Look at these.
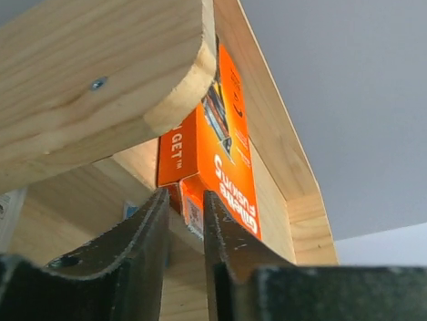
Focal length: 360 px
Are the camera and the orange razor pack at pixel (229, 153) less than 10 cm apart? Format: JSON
{"result": false}
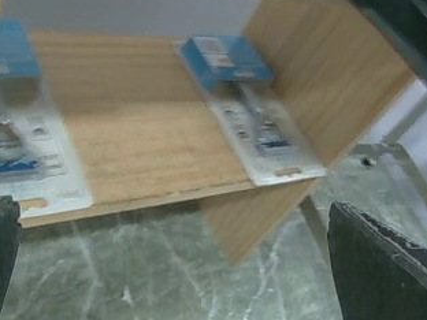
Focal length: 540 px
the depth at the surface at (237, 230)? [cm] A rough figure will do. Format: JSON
{"result_cm": 70}
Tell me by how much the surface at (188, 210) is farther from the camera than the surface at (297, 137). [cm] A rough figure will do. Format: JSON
{"result_cm": 16}
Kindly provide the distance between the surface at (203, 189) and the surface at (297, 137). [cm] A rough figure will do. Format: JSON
{"result_cm": 16}
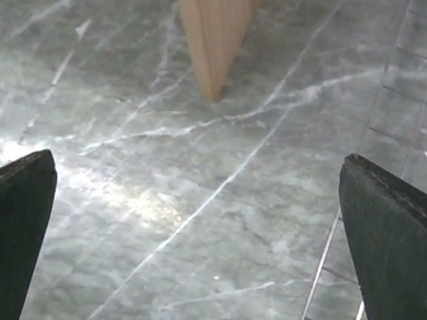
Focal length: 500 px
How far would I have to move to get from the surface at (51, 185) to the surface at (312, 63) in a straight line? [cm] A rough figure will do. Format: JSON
{"result_cm": 35}
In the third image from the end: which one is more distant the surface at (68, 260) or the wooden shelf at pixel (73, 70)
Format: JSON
{"result": "wooden shelf at pixel (73, 70)"}
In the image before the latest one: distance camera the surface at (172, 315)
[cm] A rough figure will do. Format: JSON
{"result_cm": 63}
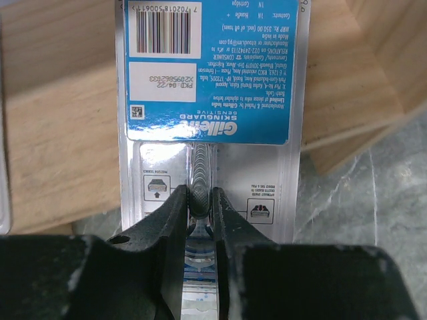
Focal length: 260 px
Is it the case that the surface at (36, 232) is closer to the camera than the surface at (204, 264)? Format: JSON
{"result": false}
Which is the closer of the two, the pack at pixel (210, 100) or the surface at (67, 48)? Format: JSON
{"result": "pack at pixel (210, 100)"}
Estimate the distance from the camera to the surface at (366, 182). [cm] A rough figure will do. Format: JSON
{"result_cm": 35}
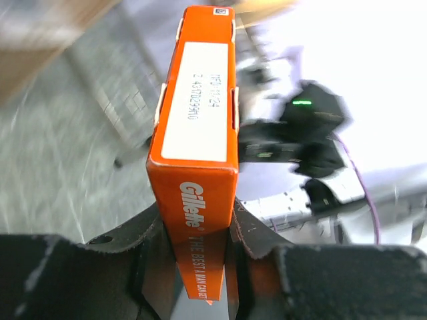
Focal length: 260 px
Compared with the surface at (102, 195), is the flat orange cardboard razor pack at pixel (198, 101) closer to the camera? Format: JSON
{"result": true}
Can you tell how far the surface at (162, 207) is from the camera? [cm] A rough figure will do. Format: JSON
{"result_cm": 8}
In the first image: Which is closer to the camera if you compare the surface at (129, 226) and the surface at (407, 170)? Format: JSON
{"result": "surface at (129, 226)"}
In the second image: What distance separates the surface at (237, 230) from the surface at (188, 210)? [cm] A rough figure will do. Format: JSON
{"result_cm": 8}
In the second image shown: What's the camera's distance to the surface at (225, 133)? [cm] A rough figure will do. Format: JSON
{"result_cm": 53}
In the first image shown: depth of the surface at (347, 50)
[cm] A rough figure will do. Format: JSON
{"result_cm": 49}
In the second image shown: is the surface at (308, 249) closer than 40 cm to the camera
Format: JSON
{"result": false}
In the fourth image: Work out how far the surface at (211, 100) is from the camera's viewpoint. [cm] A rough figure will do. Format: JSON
{"result_cm": 13}
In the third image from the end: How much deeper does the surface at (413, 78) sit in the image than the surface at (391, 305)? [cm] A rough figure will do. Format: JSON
{"result_cm": 34}
